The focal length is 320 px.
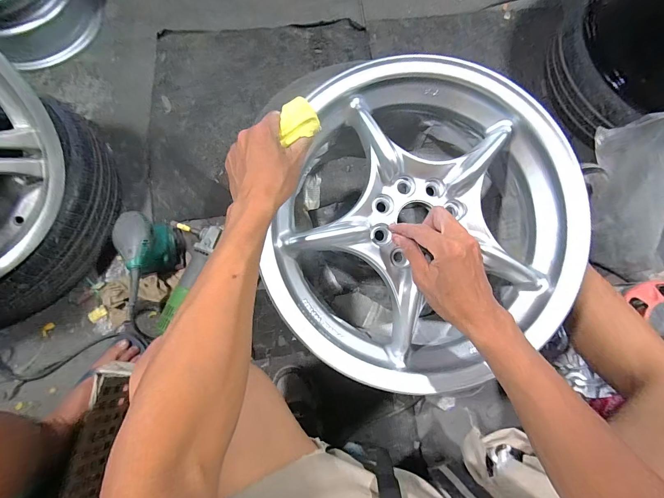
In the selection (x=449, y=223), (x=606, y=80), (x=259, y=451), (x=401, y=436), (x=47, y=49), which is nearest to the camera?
(x=259, y=451)

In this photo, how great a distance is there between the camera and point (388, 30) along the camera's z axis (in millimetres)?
902

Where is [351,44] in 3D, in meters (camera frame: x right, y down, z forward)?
(0.053, -0.571, 0.885)

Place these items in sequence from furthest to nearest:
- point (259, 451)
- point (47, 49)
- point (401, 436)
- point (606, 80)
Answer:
1. point (47, 49)
2. point (606, 80)
3. point (401, 436)
4. point (259, 451)

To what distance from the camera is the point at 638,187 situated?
616mm

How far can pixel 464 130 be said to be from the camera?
18.55 inches

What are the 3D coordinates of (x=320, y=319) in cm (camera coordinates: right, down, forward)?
(-1.5, 8.9, 40.3)

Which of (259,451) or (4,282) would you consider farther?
(4,282)

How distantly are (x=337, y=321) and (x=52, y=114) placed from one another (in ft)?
2.340

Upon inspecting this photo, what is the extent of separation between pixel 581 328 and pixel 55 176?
0.952 m

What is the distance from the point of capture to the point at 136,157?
0.862m

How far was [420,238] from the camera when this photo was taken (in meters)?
0.358

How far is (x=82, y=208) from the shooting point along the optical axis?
63.5 centimetres

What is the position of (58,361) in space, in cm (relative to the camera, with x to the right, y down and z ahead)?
(-58.6, 24.0, 67.9)

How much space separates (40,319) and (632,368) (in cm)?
109.8

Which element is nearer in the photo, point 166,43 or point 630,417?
point 630,417

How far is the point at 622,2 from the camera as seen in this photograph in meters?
0.737

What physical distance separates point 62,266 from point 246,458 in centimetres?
59.9

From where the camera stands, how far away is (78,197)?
62.7 centimetres

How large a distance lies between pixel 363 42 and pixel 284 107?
2.185 ft

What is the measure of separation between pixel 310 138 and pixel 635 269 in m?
0.759

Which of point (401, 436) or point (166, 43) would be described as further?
point (166, 43)

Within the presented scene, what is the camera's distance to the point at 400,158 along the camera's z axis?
1.319 ft
